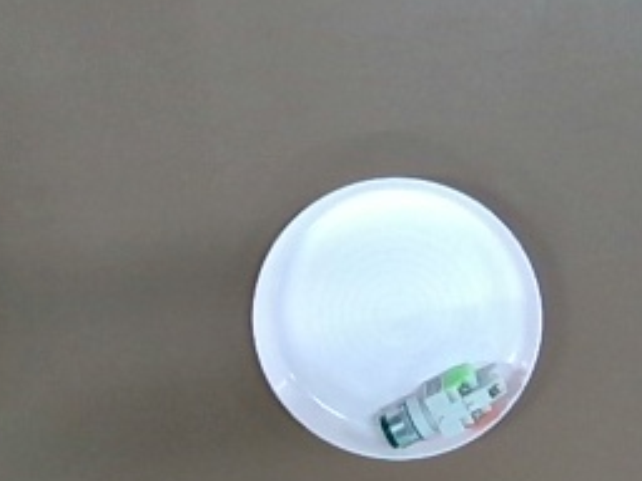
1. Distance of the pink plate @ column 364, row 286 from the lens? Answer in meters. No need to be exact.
0.63 meters.
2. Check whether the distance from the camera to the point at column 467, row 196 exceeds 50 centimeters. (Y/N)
Y.
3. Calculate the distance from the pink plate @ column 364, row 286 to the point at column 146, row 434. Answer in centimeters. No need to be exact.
18 centimeters.
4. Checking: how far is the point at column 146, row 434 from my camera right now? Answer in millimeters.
667 millimeters.
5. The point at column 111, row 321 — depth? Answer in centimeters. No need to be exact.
66 centimeters.
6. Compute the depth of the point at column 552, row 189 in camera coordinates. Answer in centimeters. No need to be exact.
61 centimeters.
